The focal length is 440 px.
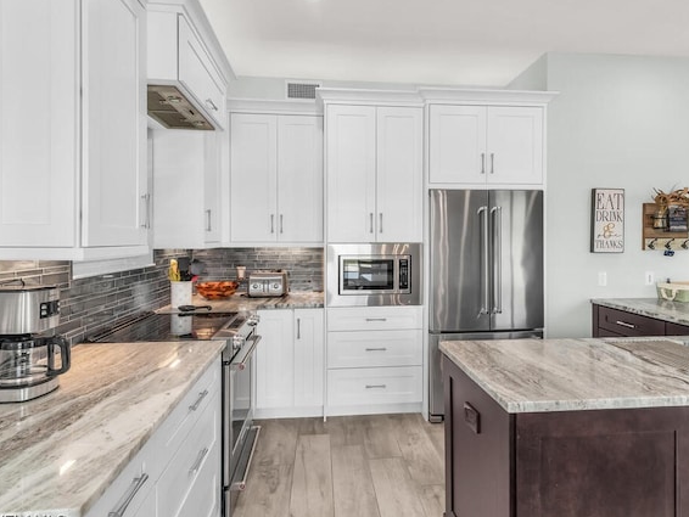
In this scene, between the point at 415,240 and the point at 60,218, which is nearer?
the point at 60,218

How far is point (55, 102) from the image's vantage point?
1.34 m

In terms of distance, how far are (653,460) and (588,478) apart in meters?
0.21

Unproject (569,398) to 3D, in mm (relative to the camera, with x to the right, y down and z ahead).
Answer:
(660, 410, 1277)

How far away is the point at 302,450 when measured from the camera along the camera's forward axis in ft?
9.68

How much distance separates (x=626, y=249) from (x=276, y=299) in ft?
9.50

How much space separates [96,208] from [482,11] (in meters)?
2.65

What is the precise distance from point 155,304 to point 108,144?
1906mm

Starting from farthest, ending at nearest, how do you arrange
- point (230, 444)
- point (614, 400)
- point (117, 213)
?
point (230, 444), point (117, 213), point (614, 400)

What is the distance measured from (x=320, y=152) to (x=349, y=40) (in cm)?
88

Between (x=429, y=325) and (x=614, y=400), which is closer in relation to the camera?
(x=614, y=400)

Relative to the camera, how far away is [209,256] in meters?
3.98

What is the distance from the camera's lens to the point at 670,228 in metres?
3.43

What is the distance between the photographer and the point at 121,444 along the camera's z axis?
1.10 m

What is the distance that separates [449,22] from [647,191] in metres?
2.16

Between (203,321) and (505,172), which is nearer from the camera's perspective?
(203,321)

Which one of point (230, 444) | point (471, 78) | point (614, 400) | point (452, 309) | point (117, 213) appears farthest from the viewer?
point (471, 78)

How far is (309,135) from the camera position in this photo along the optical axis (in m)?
3.63

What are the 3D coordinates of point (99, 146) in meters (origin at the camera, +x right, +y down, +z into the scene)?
(-0.80, -0.36, 1.45)

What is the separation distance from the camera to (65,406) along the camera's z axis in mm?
1346

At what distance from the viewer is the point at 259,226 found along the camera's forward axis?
364 cm

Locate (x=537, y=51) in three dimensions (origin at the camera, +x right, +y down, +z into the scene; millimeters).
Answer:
(1552, -1663, 3427)

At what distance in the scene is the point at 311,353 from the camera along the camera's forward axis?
342 centimetres
